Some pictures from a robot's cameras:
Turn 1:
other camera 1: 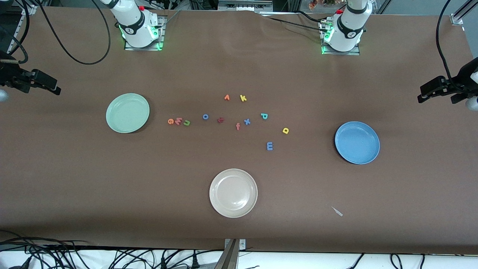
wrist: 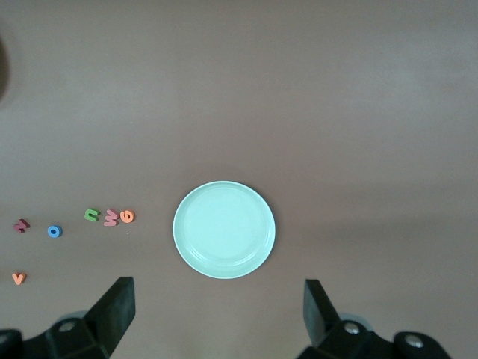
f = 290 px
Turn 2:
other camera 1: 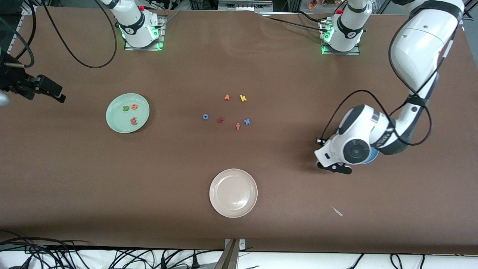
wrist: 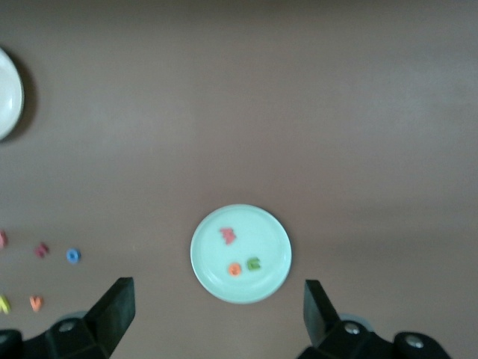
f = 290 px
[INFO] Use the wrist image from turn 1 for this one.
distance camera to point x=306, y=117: 539 mm
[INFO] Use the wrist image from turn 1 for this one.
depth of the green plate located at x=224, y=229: 580 mm
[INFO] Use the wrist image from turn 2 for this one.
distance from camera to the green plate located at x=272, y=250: 582 mm
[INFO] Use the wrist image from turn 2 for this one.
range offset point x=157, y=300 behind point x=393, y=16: 80 mm
